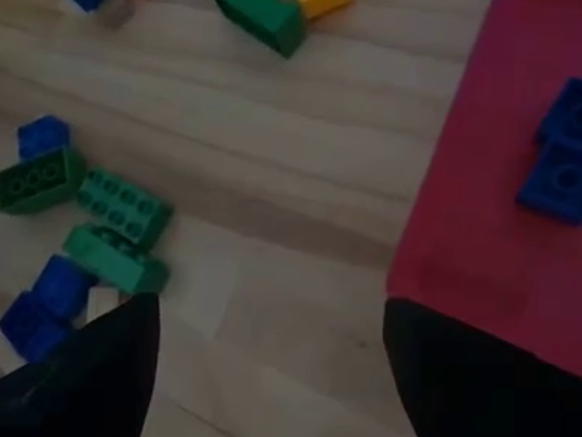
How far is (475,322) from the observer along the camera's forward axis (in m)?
0.268

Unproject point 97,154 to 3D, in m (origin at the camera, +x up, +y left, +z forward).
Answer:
(0.048, 0.145, 0.353)

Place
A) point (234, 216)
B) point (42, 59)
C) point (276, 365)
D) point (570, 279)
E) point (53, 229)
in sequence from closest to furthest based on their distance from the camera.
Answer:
1. point (570, 279)
2. point (276, 365)
3. point (234, 216)
4. point (53, 229)
5. point (42, 59)

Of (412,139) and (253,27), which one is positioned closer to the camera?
(412,139)

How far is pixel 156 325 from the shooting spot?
10.1 centimetres

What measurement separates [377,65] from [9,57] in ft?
1.022

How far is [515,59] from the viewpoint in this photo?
0.295 metres

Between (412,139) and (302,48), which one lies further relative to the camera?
(302,48)

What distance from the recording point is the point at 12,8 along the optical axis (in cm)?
41.0

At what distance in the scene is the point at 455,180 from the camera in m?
0.288

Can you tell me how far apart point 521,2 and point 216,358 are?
278 millimetres

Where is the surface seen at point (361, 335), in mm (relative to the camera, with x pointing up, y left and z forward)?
(-67, -39, 282)

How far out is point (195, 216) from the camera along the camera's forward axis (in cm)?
32.3

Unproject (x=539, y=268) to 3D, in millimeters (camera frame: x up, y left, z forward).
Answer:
(-26, -127, 267)

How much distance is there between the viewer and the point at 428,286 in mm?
277

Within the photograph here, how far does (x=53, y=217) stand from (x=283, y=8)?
0.222m

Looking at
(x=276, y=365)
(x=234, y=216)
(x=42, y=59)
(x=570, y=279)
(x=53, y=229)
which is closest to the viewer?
(x=570, y=279)

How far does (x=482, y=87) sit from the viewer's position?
29.6 centimetres

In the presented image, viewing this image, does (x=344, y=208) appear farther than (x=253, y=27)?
No

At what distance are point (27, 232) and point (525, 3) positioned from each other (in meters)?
0.367

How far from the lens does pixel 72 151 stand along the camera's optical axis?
1.115 ft

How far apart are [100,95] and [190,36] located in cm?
8.3

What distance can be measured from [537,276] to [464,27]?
0.497 feet
